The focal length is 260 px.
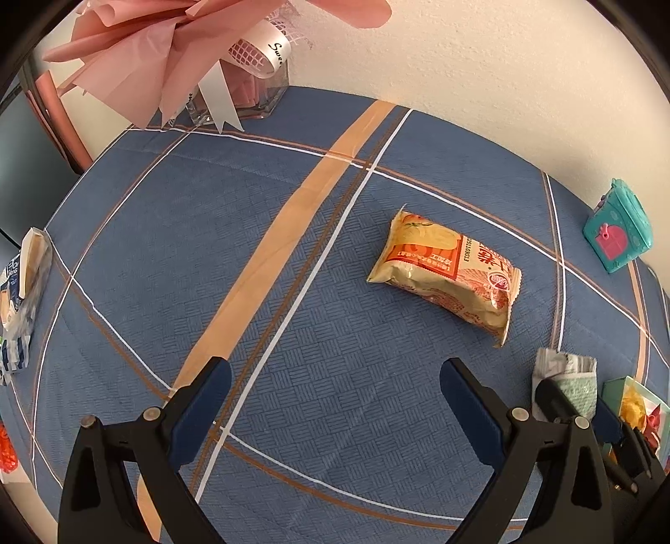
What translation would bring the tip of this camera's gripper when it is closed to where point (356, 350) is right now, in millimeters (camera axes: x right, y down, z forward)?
(13, 2, 15)

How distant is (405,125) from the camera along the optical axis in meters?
0.237

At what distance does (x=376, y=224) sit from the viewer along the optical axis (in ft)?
0.587

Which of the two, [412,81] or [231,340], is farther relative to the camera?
[412,81]

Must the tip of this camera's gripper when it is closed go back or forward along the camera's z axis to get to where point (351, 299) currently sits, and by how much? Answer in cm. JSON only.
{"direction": "forward", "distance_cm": 2.7}

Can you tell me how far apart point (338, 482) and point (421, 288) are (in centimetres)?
12.2

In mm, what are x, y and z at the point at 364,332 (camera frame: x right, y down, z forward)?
(18, 26, 150)

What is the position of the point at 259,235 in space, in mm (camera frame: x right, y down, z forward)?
(-53, -37, 175)

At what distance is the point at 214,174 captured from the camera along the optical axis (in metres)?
0.203

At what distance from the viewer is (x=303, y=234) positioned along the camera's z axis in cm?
17.5

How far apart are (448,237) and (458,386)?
8.8 centimetres

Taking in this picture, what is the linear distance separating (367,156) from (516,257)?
0.511ft

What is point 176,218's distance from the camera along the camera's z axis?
184 millimetres

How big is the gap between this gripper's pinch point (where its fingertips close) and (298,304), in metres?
0.042

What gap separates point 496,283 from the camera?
0.399ft

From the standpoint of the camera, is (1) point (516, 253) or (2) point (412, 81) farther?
(2) point (412, 81)

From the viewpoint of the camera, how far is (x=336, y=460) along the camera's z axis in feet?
0.397

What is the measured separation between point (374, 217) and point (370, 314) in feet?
0.239

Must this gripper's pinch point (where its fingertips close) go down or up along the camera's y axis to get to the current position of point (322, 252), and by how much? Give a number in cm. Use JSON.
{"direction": "up", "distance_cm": 5.8}

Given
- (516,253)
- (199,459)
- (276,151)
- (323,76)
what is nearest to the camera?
(199,459)

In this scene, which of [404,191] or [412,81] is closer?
[404,191]

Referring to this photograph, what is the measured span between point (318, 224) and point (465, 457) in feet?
0.613

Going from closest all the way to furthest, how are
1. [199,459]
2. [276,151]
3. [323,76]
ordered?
[199,459], [276,151], [323,76]

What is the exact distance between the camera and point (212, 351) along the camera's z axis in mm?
143

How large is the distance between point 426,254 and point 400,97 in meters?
0.254

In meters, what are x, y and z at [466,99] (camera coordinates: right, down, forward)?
(0.157, -0.224, 0.214)

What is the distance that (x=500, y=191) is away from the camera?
0.200m
